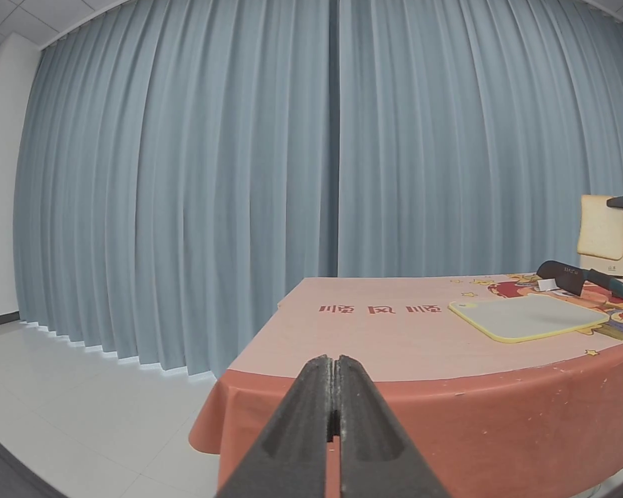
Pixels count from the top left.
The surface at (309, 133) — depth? 1.26 m.
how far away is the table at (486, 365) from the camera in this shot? 0.25 m.
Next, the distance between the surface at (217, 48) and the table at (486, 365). 1.92 m.
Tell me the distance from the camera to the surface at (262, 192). 1.33 m.
